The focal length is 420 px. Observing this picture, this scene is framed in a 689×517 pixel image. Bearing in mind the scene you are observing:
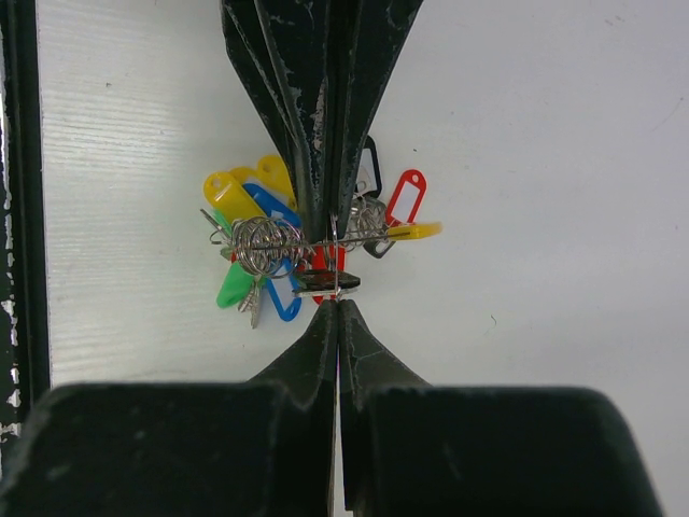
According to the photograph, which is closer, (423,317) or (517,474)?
(517,474)

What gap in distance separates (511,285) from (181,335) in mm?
256

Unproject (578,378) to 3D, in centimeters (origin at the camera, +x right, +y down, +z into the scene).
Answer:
(21.2, 10.7, 37.7)

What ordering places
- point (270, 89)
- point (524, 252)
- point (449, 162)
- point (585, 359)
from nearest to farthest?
point (270, 89), point (449, 162), point (524, 252), point (585, 359)

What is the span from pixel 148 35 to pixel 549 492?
0.291m

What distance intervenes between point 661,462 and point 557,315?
214 mm

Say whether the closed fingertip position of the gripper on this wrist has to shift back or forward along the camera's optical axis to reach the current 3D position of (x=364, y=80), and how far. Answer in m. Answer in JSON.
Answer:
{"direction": "back", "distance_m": 0.040}

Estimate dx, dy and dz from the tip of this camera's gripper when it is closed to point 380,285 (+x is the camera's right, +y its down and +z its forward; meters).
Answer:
(0.028, 0.002, 0.152)

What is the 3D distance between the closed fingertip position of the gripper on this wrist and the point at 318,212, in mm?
36

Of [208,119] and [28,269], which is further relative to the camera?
[208,119]

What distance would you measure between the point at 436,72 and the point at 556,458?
0.330m

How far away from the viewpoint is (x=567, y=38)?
0.364 metres

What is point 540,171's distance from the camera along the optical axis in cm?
35.6

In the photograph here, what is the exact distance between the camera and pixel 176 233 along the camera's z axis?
251mm

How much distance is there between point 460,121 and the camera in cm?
32.4

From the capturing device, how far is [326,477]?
0.208ft

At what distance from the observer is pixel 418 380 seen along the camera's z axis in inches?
3.29

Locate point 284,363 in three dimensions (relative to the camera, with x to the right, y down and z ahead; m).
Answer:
(-0.013, 0.022, 0.088)

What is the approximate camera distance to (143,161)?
24.4cm

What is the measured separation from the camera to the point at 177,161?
251 millimetres

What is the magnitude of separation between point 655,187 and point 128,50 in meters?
0.465

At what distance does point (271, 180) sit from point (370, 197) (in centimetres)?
7.0

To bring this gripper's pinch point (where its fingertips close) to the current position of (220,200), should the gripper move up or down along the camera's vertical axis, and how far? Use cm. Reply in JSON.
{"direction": "up", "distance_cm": 5.3}

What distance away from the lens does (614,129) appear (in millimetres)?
388

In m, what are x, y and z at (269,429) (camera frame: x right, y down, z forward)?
(-0.006, 0.013, 0.033)

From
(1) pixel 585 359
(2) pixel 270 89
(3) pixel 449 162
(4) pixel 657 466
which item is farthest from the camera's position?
(4) pixel 657 466

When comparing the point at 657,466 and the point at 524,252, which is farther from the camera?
the point at 657,466
